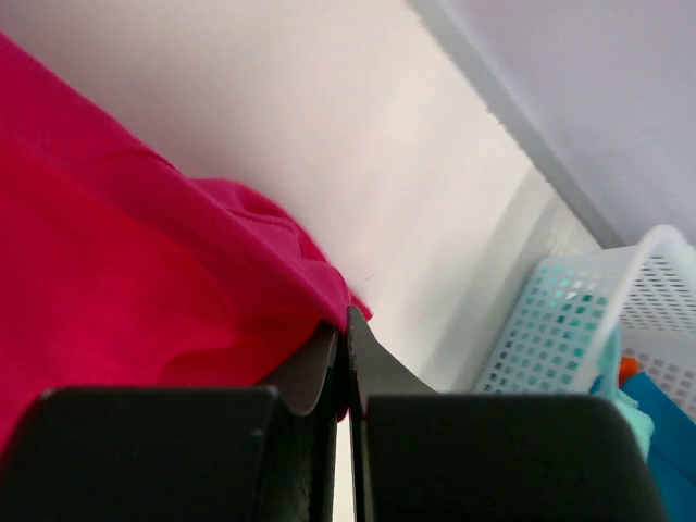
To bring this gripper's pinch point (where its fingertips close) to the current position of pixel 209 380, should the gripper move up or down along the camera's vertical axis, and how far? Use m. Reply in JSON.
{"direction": "down", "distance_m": 0.029}

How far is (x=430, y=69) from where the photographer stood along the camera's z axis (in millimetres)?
311

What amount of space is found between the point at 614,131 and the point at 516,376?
0.212 m

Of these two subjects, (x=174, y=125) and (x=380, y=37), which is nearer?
(x=174, y=125)

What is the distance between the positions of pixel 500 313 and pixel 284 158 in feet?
0.790

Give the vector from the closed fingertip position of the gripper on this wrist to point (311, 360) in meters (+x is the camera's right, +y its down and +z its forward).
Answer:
(-0.006, 0.004, -0.056)

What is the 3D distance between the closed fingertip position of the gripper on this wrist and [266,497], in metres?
0.114

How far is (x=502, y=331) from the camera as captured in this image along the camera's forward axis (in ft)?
1.277

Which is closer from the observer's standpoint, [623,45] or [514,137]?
[623,45]

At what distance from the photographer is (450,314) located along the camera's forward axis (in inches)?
14.03

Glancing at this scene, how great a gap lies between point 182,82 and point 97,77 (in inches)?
1.62

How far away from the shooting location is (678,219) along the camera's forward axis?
393 mm

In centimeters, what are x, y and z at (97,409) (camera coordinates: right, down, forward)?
(-2.0, 1.2, 3.3)

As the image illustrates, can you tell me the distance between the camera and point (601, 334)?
0.927 ft

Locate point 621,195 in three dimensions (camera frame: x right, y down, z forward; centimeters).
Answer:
(26.3, -6.3, 40.8)

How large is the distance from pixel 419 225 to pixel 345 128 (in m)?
0.093

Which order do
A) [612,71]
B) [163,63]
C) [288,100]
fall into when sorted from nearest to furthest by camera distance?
[163,63] < [288,100] < [612,71]

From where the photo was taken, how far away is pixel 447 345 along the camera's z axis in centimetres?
36.0

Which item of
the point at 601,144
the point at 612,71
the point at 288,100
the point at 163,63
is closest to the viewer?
the point at 163,63

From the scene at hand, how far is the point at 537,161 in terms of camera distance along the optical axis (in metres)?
0.386

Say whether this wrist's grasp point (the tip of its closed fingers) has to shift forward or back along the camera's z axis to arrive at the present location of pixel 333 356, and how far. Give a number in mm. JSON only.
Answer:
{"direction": "back", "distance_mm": 50}

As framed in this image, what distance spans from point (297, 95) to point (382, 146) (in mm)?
69

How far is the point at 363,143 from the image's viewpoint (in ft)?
0.963

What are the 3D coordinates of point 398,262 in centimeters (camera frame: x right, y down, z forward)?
(3.7, 0.2, 32.2)

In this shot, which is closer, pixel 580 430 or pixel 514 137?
pixel 580 430

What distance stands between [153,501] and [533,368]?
1.121ft

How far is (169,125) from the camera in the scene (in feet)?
0.768
